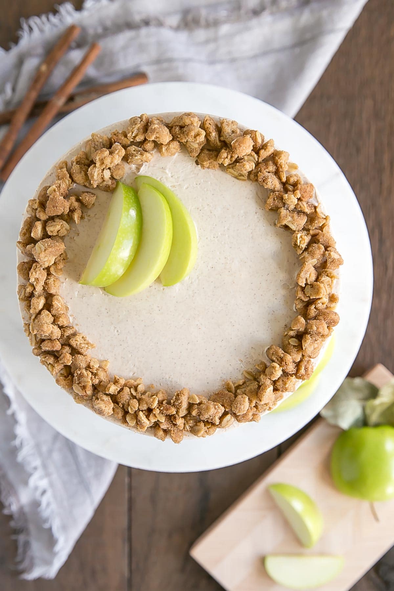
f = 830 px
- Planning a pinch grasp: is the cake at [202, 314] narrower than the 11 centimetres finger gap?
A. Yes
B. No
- B
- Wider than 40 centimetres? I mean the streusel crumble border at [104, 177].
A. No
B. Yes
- A
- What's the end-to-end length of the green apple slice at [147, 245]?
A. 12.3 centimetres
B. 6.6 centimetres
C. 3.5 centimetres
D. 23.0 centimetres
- B
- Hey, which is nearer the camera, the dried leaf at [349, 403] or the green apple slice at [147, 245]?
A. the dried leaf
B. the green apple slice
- B
